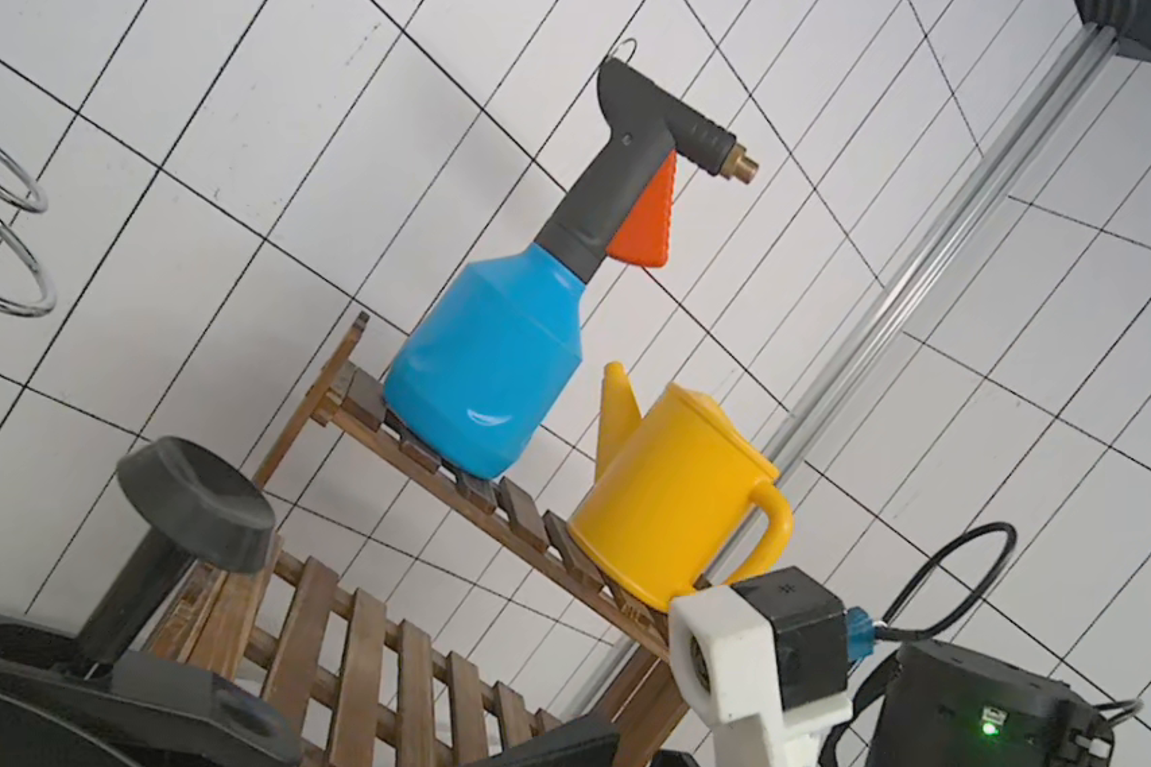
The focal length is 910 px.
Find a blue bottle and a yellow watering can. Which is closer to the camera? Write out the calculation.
Blue bottle: pixel (488, 361), depth ≈ 51.4 cm
Yellow watering can: pixel (677, 485), depth ≈ 57.1 cm
Compare the depths: 51.4 < 57.1
Closer: blue bottle
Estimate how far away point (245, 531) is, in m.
0.193
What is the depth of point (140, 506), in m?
0.184
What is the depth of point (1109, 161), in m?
0.862
